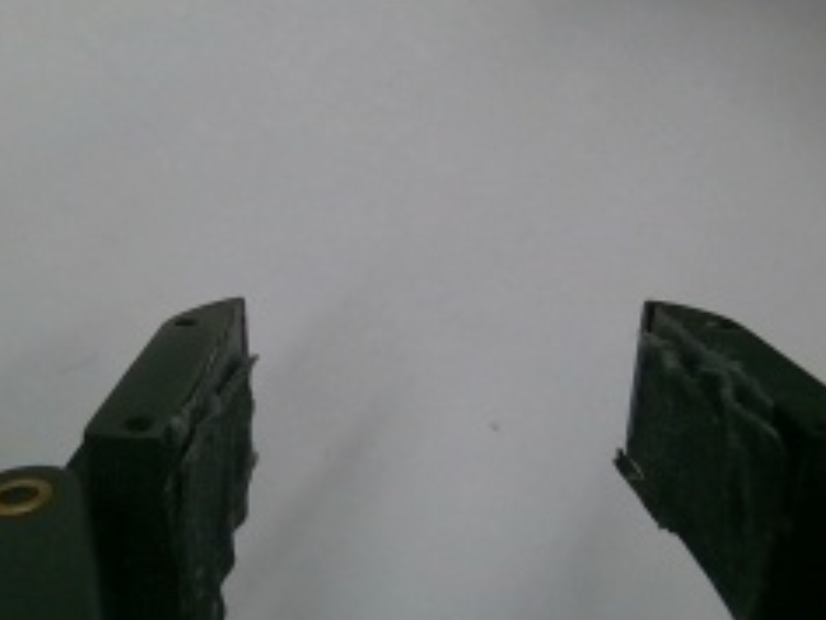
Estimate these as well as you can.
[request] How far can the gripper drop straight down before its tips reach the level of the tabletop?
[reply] 5.2 cm.
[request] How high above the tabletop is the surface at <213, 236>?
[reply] 0.0 cm.
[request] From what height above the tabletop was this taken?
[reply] 15.1 cm.
